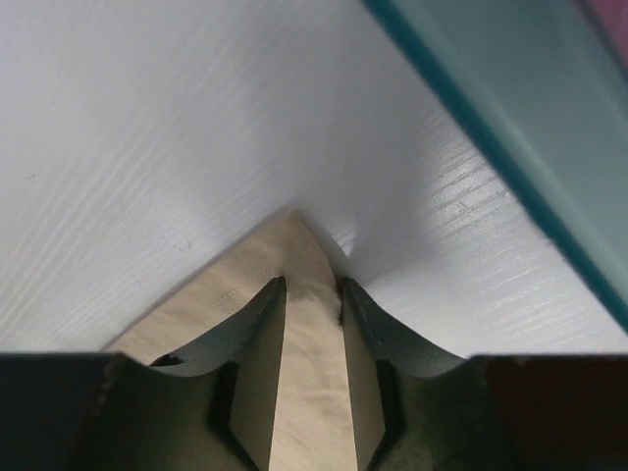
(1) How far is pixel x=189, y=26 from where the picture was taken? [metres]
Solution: Looks like 0.113 metres.
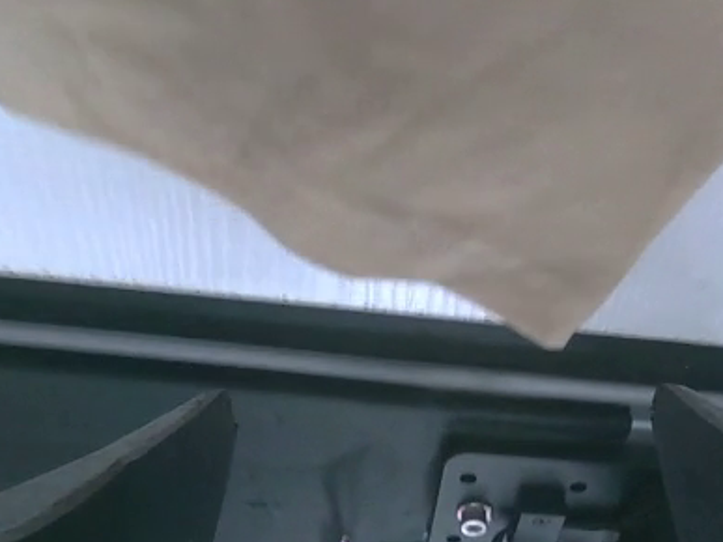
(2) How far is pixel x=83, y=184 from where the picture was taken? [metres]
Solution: Looks like 0.210 metres.
